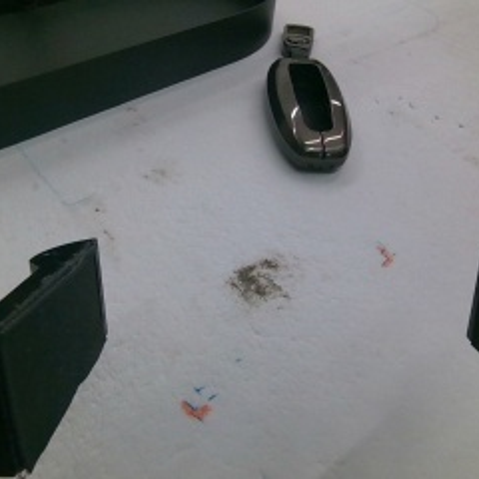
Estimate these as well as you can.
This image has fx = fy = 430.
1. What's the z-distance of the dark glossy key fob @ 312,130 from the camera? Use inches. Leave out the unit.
8
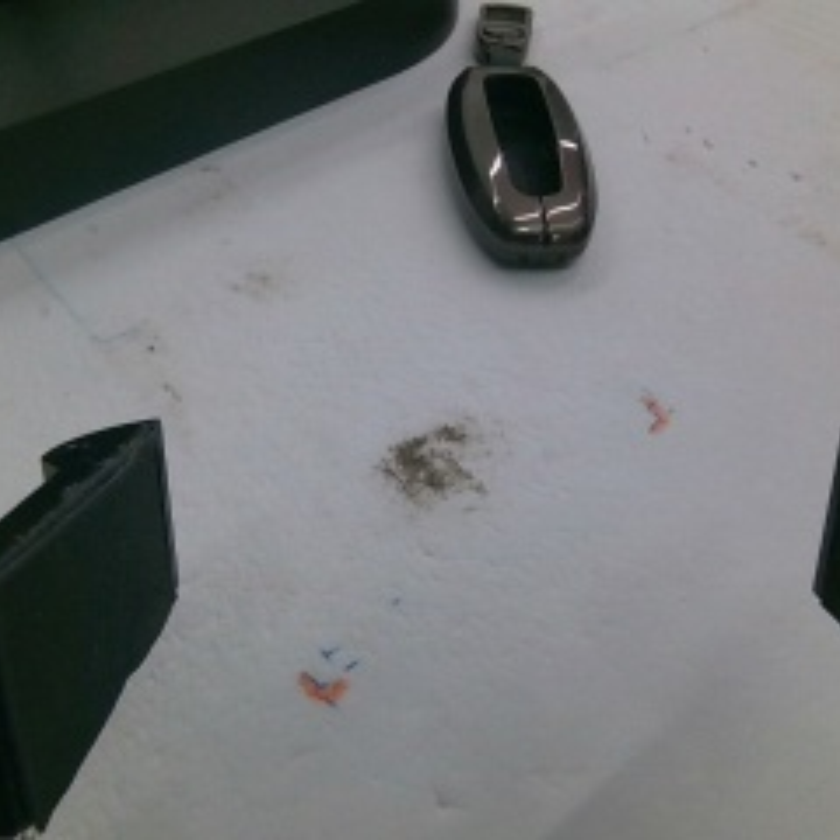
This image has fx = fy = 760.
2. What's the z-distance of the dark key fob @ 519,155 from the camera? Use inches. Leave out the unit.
9
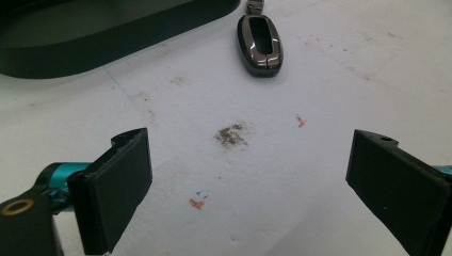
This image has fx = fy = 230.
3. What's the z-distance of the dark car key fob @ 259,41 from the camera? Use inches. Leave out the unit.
9
